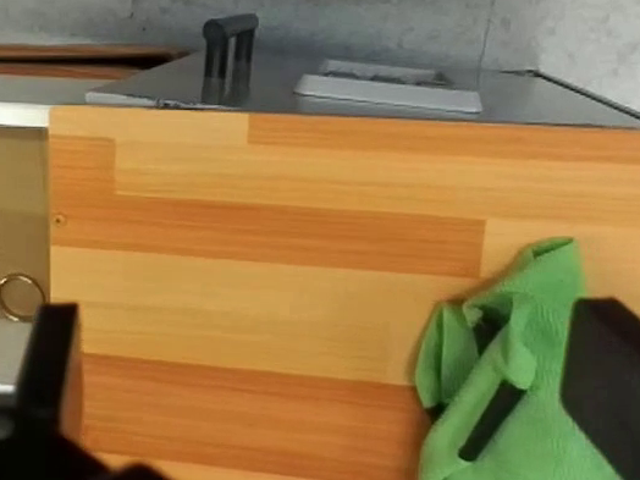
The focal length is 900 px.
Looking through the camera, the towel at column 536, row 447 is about 469 mm away.
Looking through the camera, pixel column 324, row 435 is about 492 mm away.
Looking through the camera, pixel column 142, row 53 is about 1038 mm away.
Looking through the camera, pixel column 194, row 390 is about 490 mm away.
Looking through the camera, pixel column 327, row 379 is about 484 mm away.
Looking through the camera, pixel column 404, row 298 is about 470 mm away.
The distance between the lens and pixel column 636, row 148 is 446 mm.
